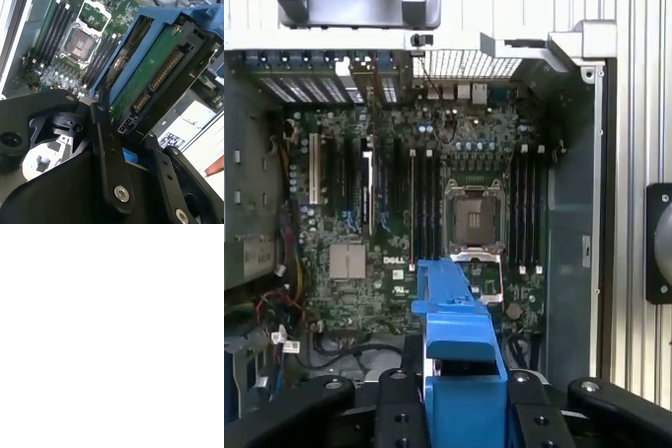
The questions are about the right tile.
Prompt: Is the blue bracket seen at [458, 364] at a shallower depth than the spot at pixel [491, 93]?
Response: yes

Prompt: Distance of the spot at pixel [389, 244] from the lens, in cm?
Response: 49.2 centimetres

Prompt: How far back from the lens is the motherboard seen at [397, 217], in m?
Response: 0.492 metres

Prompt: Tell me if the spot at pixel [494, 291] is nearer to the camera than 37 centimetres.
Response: no

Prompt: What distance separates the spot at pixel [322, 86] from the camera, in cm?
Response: 41.2 centimetres

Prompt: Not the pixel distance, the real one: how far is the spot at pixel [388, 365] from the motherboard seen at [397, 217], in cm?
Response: 19.8 centimetres

